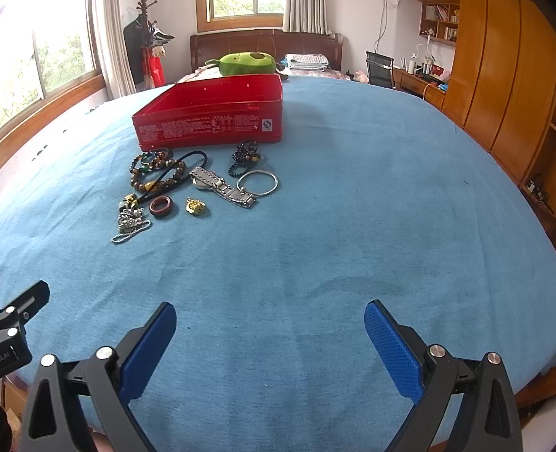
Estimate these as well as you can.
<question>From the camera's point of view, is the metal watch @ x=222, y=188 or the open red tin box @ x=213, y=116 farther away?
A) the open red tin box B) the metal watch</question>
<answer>A</answer>
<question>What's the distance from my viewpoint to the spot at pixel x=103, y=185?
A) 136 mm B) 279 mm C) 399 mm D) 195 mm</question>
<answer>B</answer>
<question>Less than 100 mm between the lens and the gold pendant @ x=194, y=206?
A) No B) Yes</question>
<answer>A</answer>
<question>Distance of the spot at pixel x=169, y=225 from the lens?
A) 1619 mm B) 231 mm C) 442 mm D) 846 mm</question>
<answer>B</answer>
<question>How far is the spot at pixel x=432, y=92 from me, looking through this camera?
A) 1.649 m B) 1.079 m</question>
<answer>A</answer>
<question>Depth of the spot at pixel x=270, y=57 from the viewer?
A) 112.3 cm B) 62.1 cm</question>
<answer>B</answer>
